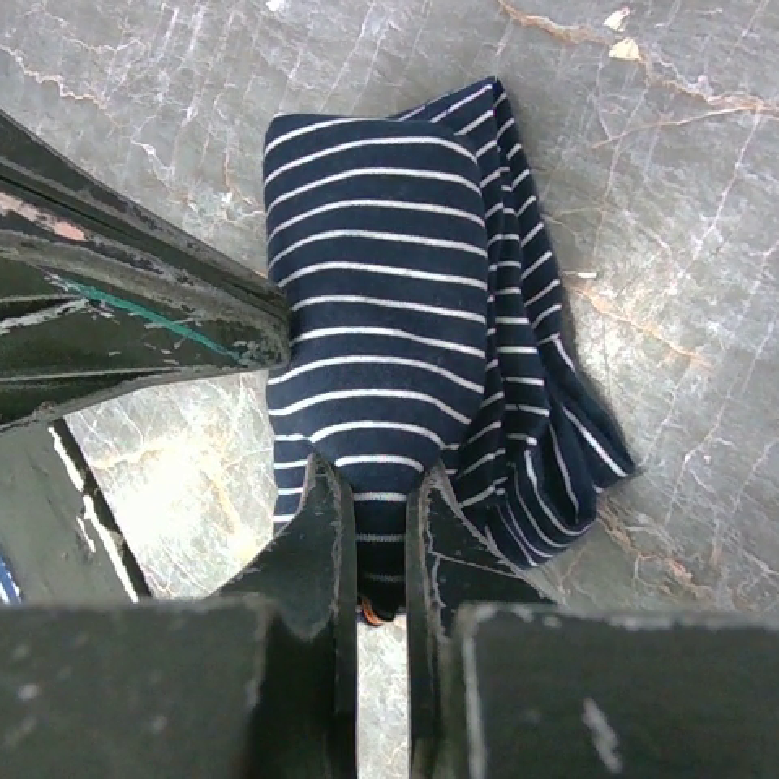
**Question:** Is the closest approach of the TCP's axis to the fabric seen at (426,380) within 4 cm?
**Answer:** yes

